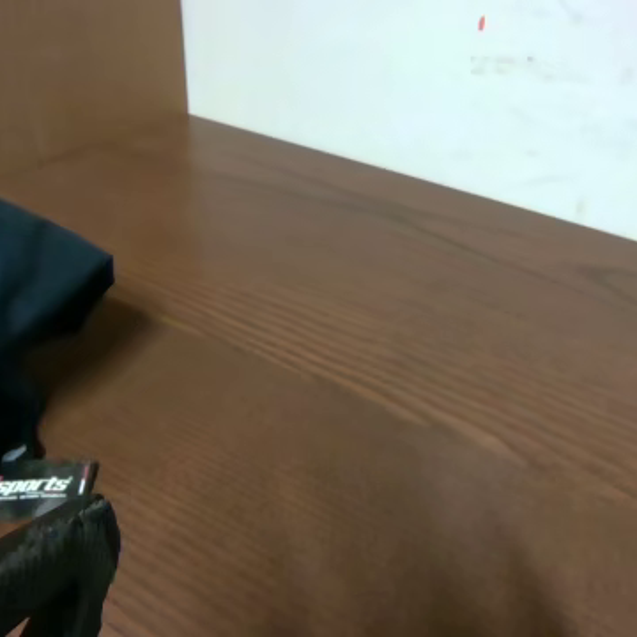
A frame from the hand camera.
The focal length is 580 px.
Prompt: Which way, and how far, should the hand shift sideways to be centered on the tag in centimeters? Write numbers in words.
Response: Seventeen centimetres left

Prompt: If we only count the gripper's forward direction, how far is the tag from the fingertips in centimeters? Write numbers in words.
Response: Fourteen centimetres

